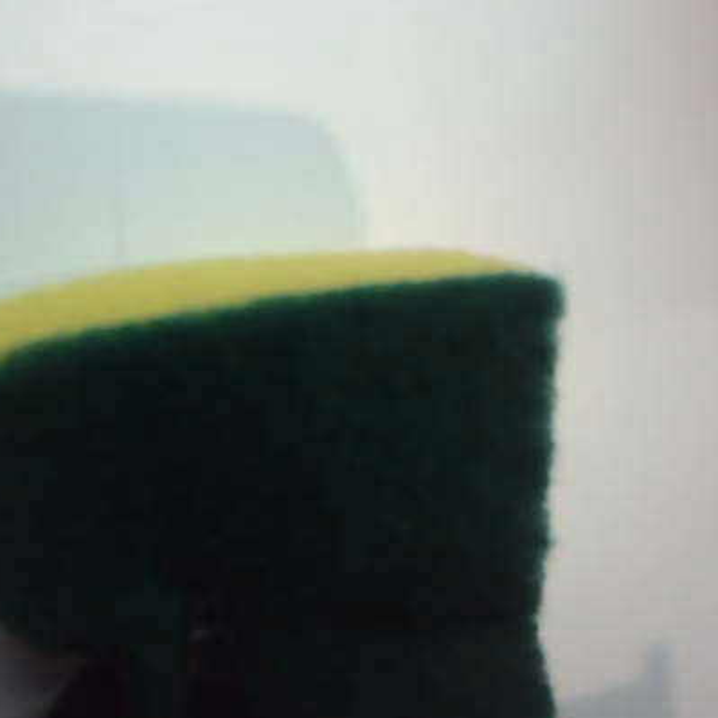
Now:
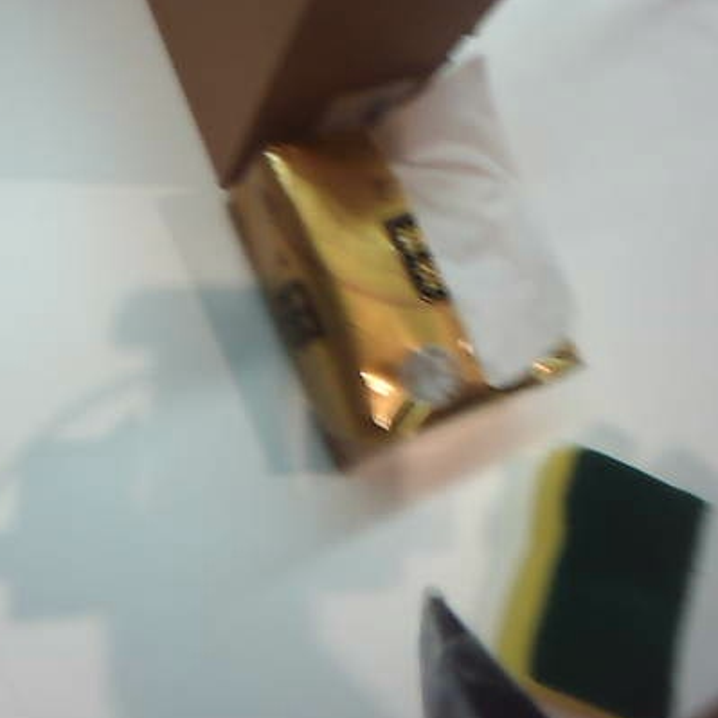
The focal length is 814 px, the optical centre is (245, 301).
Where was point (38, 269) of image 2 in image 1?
out of view
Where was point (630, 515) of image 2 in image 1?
out of view
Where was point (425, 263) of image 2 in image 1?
out of view
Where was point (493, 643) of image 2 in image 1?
out of view
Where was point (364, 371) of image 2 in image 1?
out of view
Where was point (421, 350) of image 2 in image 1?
out of view
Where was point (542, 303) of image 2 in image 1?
out of view
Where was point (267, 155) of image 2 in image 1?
out of view
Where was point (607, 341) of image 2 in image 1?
out of view
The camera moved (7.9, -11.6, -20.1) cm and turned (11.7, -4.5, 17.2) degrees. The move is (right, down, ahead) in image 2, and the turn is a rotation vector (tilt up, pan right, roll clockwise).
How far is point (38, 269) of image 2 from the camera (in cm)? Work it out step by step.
In image 1: out of view, so can't triangulate
Depth ≈ 35.0 cm
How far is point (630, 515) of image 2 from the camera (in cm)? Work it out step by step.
In image 1: out of view, so can't triangulate
Depth ≈ 35.7 cm
